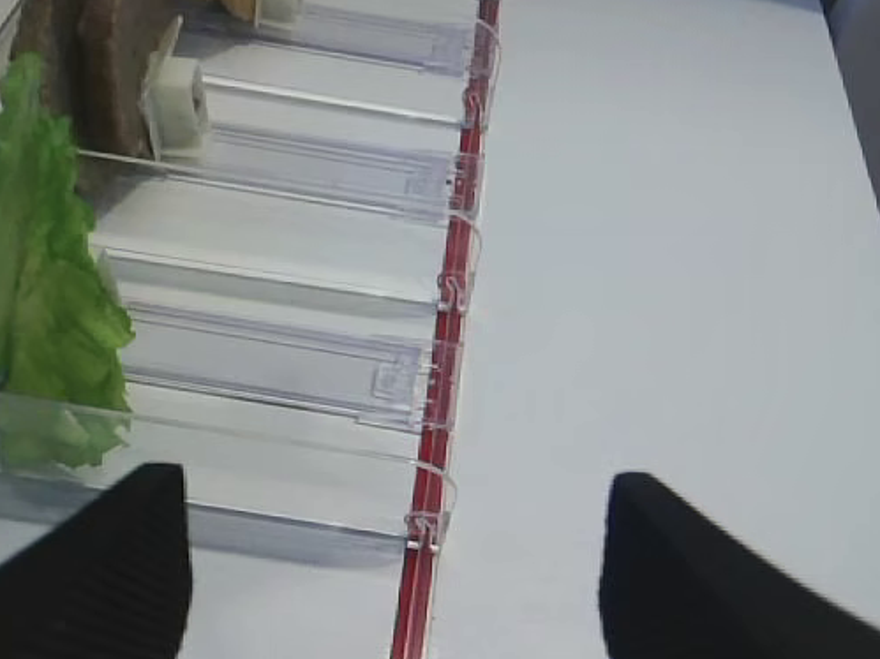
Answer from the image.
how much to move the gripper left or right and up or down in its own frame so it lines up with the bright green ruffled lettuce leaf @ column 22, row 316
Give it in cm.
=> 12.1 cm to the left, 2.7 cm down
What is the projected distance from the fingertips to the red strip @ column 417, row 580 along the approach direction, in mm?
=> 135 mm
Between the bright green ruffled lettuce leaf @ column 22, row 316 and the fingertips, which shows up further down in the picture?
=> the fingertips
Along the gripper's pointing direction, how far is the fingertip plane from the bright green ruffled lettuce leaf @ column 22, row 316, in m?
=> 0.152 m
